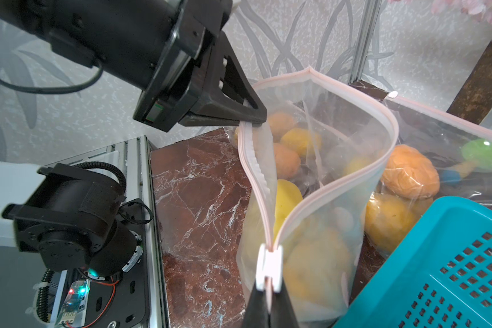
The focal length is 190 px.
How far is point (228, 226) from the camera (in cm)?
32.5
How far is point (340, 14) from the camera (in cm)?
57.1
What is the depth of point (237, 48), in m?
0.501
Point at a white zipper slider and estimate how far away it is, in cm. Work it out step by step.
Location: (271, 260)
Edge pixels: (256, 266), (282, 269)
Size in the image = √((282 − 256)² + (269 − 266)²) = 26 px
True size ≈ 1.2 cm
Distance from the camera = focal length × true size ÷ size in the image = 190 × 1.2 ÷ 26 = 8.8 cm
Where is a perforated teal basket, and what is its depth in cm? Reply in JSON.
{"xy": [461, 281], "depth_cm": 23.3}
